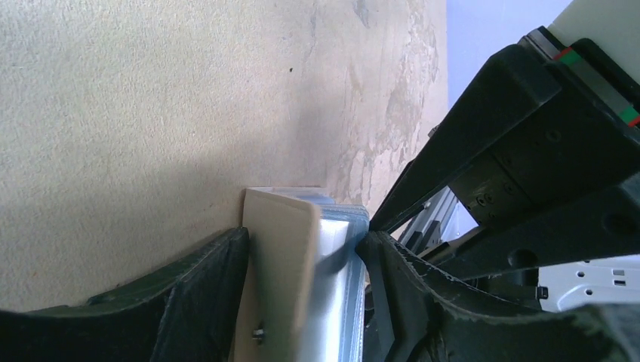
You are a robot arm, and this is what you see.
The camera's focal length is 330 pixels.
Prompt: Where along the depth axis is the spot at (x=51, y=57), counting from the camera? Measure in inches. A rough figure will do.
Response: approximately 4 in

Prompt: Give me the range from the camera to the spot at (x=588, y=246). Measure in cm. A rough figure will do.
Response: approximately 10 cm

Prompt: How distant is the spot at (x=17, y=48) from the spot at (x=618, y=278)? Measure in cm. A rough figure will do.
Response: approximately 46 cm

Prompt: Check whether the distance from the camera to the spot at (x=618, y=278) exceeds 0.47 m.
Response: no

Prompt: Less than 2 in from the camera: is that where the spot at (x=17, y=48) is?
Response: no

